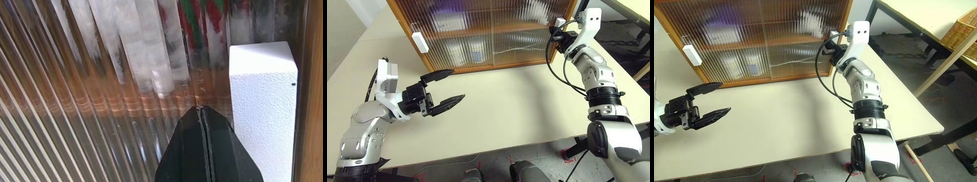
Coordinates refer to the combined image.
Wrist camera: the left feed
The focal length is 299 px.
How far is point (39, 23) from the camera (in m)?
0.100
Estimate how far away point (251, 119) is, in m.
0.091
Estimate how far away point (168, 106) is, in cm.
11.2
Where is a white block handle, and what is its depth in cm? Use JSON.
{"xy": [264, 117], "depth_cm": 8.9}
